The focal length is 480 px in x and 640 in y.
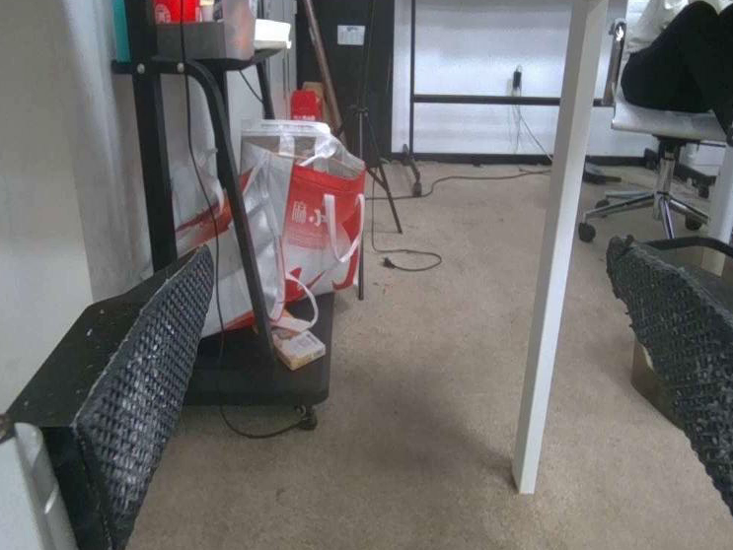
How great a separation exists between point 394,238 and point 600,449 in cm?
105.5

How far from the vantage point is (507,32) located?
2.756m

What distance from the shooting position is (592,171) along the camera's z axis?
2.758 metres

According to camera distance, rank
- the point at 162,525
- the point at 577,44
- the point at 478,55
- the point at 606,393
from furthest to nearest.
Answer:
the point at 478,55 → the point at 606,393 → the point at 162,525 → the point at 577,44

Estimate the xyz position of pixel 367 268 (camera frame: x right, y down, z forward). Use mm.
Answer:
(1, -17, 1696)

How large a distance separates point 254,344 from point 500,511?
602 mm

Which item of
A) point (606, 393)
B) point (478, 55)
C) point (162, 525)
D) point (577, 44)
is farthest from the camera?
point (478, 55)

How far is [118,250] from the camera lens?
97.3cm

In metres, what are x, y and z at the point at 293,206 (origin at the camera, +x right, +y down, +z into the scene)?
(-0.183, -0.128, 1.195)

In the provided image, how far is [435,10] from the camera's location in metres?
2.711

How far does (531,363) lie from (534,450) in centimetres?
13.6

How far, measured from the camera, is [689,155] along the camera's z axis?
2241mm

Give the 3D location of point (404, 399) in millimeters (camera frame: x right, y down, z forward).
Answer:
(89, 221, 1149)

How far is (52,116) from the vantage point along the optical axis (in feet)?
2.590

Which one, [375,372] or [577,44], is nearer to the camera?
[577,44]

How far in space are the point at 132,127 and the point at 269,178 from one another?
319mm

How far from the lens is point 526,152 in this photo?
2.942m

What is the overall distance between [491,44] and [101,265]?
2.462m

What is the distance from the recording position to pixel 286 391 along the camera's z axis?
102.4 cm

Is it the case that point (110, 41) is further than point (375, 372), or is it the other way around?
point (375, 372)

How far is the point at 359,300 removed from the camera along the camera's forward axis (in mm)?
1525

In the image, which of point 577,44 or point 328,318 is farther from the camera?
point 328,318

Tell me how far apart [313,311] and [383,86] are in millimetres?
1761
